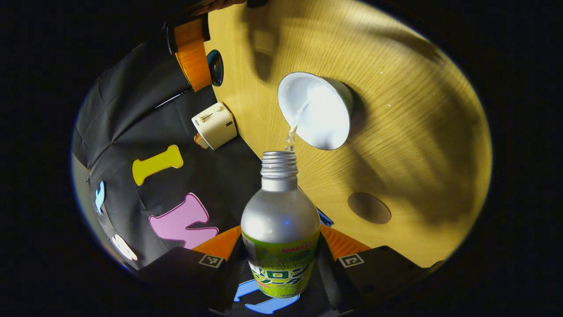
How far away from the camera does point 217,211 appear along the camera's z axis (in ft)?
1.591

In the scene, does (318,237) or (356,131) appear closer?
(318,237)

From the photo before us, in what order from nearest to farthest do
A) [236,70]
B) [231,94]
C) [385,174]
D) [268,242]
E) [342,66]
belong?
1. [268,242]
2. [342,66]
3. [385,174]
4. [236,70]
5. [231,94]

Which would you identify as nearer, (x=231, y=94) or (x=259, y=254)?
(x=259, y=254)

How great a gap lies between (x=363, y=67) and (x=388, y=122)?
77 millimetres

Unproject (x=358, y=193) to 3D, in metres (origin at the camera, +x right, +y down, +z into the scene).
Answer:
(0.162, 0.077, 0.251)

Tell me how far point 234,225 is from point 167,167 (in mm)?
443

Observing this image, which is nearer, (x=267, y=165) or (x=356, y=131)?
(x=267, y=165)

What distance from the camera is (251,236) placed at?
0.089m

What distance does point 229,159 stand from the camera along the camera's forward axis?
24.58 inches

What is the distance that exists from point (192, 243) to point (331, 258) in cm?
55.4

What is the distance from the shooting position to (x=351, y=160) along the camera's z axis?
0.217 m

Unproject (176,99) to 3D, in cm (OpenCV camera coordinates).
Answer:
(-56.8, -38.0, 53.8)

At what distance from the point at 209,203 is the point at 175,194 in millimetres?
171

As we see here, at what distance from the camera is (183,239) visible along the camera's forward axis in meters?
0.367

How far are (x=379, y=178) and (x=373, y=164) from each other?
0.100ft

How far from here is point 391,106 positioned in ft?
0.348

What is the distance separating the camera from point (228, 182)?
1.861 ft

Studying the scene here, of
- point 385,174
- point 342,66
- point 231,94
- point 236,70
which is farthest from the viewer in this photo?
point 231,94

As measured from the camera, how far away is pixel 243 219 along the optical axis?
9.9 centimetres

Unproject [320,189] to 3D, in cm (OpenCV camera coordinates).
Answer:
(11.4, 9.0, 37.6)

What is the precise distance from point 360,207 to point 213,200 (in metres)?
0.519

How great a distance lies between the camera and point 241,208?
51.8 cm
